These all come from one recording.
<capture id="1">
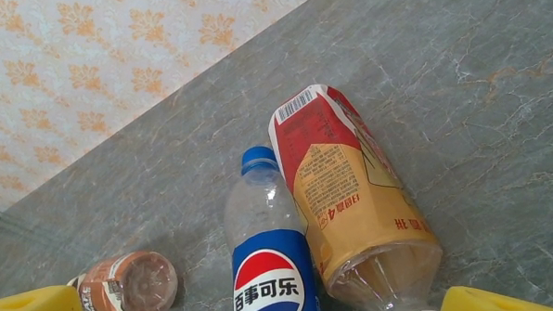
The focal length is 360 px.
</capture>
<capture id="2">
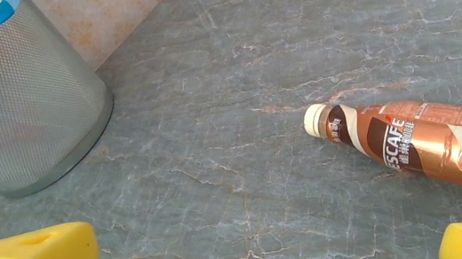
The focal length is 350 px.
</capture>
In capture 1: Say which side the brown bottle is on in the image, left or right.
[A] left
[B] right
[A] left
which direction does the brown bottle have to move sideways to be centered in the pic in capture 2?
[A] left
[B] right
[A] left
